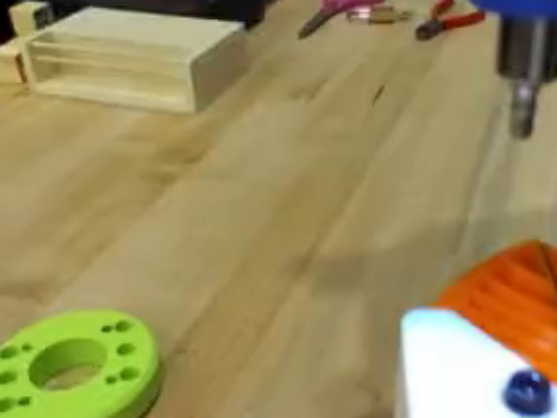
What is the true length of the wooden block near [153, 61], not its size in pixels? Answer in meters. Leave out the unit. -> 0.212
